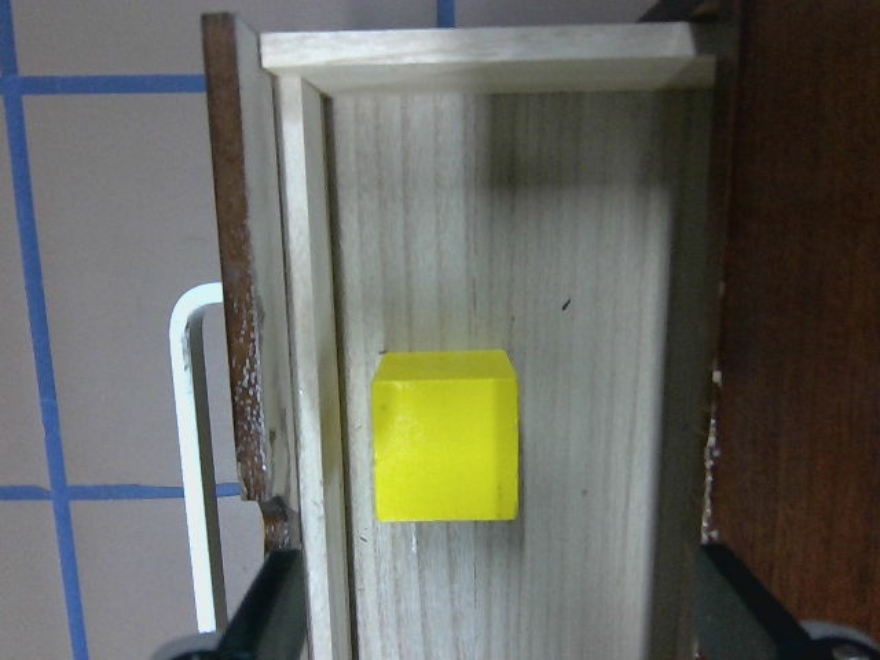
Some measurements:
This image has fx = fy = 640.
Dragging a cursor across the photo from the left edge to the right edge, which would it pass first, the white bent handle or the block located at (444, 406)?

The white bent handle.

Is the white bent handle's pixel column index in the image lower than the block located at (444, 406)'s?

Yes.

